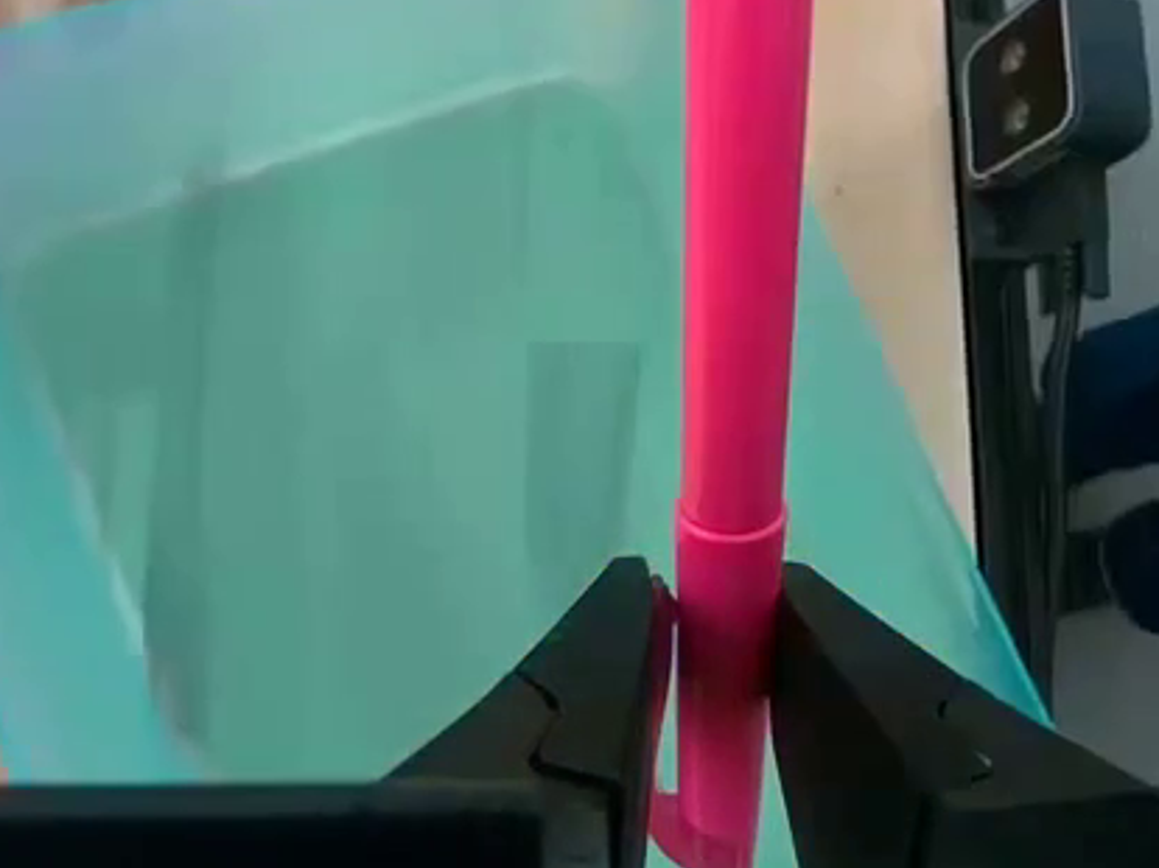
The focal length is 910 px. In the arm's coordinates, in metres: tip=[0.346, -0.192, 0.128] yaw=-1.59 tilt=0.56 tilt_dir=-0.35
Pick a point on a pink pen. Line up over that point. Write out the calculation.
Pink pen: pixel (726, 18)
Spot straight below the gripper: (576, 613)
Error right in the image ≈ -0.013 m (as if seen from straight overhead; perspective puts the point's pixel right of the landing spot)
Error up in the image ≈ 0.046 m
Image right, in the arm's axes = (cos(yaw), sin(yaw)) = (cos(-1.59), sin(-1.59)) = (-0.019, -1.000)
Image up, in the arm's axes = (-sin(yaw), cos(yaw)) = (1.000, -0.019)
Move = error right × image right + error up × image up = -0.013 × (-0.019, -1.000) + 0.046 × (1.000, -0.019) = (0.046, 0.012) m
Goal = tip + move = (0.346, -0.192) + (0.046, 0.012) = (0.392, -0.180) m
Distance to move = √(0.046² + 0.012²) = 0.048 m
Lined up already (within 0.02 m)? 0.048 ≥ 0.02, so no
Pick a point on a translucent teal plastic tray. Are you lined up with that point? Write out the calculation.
Translucent teal plastic tray: pixel (233, 231)
Spot straight below the gripper: (576, 613)
Error right in the image ≈ -0.095 m
Error up in the image ≈ 0.100 m
Image right, in the arm's axes = (cos(yaw), sin(yaw)) = (cos(-1.59), sin(-1.59)) = (-0.019, -1.000)
Image up, in the arm's axes = (-sin(yaw), cos(yaw)) = (1.000, -0.019)
Move = error right × image right + error up × image up = -0.095 × (-0.019, -1.000) + 0.100 × (1.000, -0.019) = (0.102, 0.093) m
Goal = tip + move = (0.346, -0.192) + (0.102, 0.093) = (0.448, -0.099) m
Distance to move = √(0.102² + 0.093²) = 0.138 m
Lined up (within 0.02 m)? 0.138 ≥ 0.02, so no
